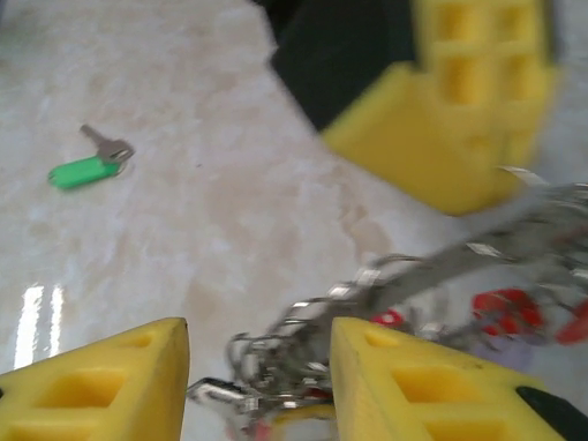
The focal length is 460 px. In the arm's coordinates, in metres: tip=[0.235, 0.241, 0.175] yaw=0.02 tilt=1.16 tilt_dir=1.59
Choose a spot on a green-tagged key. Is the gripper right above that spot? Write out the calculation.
Green-tagged key: at (87, 170)
Where the gripper would land: below the image
Offset right in the image ~ -0.122 m
Offset up in the image ~ 0.174 m
Image right, in the arm's axes = (cos(yaw), sin(yaw)) = (cos(0.02), sin(0.02)) = (1.000, 0.020)
Image up, in the arm's axes = (-sin(yaw), cos(yaw)) = (-0.020, 1.000)
Move = offset right * image right + offset up * image up = -0.122 * (1.000, 0.020) + 0.174 * (-0.020, 1.000) = (-0.125, 0.172) m
New position = tip + move = (0.235, 0.241) + (-0.125, 0.172) = (0.110, 0.413) m
Length of the move = sqrt((-0.125)**2 + 0.172**2) = 0.213 m
Lined up (within 0.02 m)? 0.213 >= 0.02, so no
